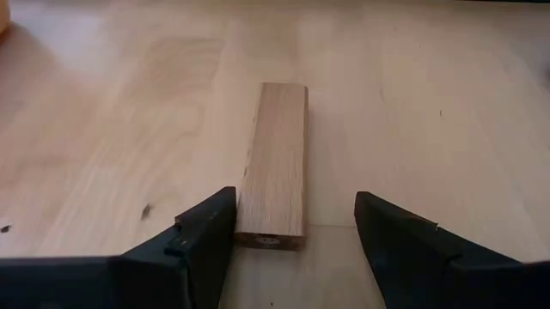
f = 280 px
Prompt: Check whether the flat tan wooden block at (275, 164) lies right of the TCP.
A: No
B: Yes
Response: A

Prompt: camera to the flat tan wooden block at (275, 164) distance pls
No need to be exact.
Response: 4 inches

